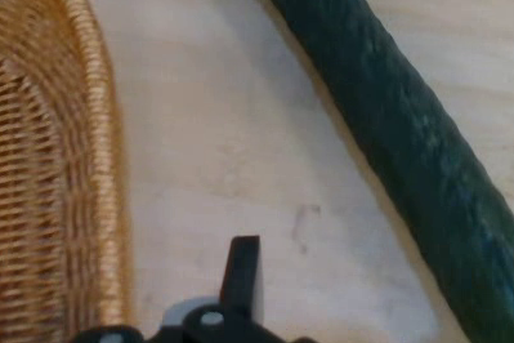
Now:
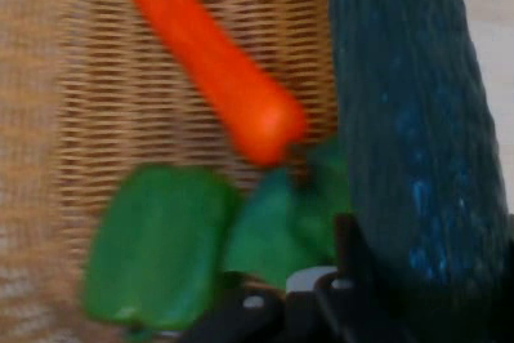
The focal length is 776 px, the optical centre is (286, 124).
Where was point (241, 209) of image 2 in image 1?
out of view
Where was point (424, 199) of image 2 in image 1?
moved
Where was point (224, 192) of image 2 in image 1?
out of view
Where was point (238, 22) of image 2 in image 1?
out of view
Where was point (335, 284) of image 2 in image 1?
on the gripper
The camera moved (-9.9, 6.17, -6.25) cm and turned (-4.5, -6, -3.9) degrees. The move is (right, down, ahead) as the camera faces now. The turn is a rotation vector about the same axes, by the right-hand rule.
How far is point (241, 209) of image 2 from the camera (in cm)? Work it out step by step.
Match in image 1: out of view, so can't triangulate
Estimated depth ≈ 37.4 cm
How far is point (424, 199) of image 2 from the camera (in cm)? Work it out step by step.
Match in image 1: it moved, so can't triangulate
Estimated depth ≈ 14.7 cm
